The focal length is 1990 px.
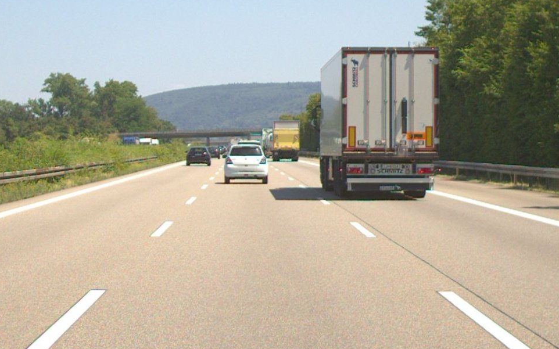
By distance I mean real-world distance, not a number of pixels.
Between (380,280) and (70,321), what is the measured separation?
19.2 feet

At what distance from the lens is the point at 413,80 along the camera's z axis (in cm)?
5192

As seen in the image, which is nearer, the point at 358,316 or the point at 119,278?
the point at 358,316

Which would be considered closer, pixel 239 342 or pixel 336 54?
pixel 239 342

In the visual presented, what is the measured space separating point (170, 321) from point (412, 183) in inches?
1404

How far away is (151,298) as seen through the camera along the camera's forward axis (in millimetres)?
19199

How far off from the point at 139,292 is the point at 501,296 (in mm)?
3613

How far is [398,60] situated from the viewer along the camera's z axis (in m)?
52.0

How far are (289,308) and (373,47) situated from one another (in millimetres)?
34027

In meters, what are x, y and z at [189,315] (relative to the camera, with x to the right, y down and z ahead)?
(-0.79, 1.22, 17.40)

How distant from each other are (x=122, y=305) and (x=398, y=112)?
3411cm

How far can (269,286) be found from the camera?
2089 cm

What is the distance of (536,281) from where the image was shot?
2146cm

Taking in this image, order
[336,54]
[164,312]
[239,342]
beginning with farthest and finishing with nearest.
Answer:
[336,54]
[164,312]
[239,342]

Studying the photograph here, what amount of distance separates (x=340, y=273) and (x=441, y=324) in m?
6.33

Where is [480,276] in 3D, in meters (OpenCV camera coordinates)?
(2.26, 1.14, 22.46)

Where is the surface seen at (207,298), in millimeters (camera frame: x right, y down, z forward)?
(-696, 1192, 19339)

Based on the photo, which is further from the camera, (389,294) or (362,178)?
(362,178)

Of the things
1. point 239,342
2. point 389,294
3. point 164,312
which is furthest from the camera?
point 389,294

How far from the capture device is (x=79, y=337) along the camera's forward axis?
15.5 m

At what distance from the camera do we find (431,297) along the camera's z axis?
19.5 meters

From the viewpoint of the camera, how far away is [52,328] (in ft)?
52.6

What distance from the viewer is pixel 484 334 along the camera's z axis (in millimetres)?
15740
